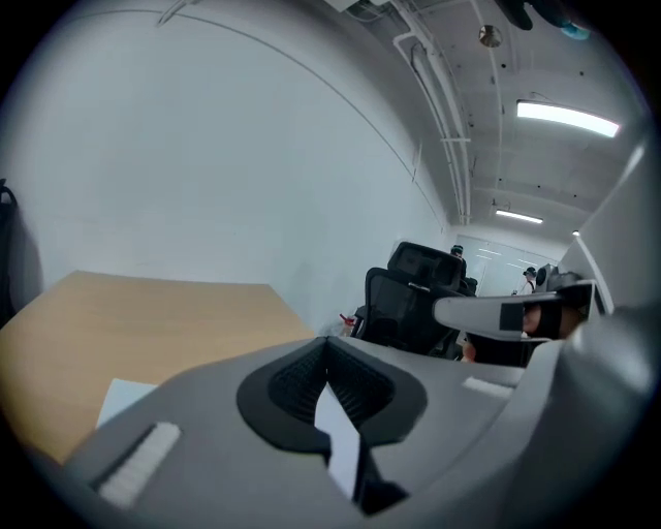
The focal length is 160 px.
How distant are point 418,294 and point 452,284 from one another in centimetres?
15.7

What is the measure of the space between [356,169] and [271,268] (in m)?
0.94

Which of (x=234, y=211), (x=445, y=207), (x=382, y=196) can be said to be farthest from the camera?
(x=445, y=207)

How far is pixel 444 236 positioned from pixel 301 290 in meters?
4.51

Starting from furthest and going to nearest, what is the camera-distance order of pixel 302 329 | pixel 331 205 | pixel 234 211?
pixel 331 205
pixel 234 211
pixel 302 329

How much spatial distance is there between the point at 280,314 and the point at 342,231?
766 millimetres

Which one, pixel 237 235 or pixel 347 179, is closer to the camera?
pixel 237 235

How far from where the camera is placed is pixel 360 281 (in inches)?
58.23

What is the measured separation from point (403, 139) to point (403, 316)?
6.216 ft

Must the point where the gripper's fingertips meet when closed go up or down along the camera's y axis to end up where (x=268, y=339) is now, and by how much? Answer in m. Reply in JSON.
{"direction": "down", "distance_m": 0.181}

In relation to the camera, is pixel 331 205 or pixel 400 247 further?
pixel 331 205

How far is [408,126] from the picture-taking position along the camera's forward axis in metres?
1.44

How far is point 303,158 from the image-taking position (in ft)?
2.56

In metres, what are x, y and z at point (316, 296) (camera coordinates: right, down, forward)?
(-0.089, 0.250, 1.131)

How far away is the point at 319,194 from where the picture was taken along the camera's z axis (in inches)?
36.33

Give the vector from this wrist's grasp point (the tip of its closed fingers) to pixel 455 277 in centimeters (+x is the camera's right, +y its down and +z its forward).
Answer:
(52.5, 1.0, 43.4)

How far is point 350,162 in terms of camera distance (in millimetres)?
1017

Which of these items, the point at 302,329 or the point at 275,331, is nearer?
the point at 275,331

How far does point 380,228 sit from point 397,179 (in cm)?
61.3

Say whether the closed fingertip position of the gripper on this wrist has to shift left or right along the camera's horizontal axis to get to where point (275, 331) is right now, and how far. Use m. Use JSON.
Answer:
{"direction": "left", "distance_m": 0.185}

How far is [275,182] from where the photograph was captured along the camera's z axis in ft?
2.37

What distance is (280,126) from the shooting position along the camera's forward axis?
0.64 meters

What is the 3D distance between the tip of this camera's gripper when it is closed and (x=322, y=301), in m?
1.11

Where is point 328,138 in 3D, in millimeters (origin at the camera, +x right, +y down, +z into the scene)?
(3, -790, 843)

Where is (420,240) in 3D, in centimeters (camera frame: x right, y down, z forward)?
(158.0, -37.9, 242.6)

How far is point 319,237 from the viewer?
1013mm

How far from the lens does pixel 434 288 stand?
0.58 meters
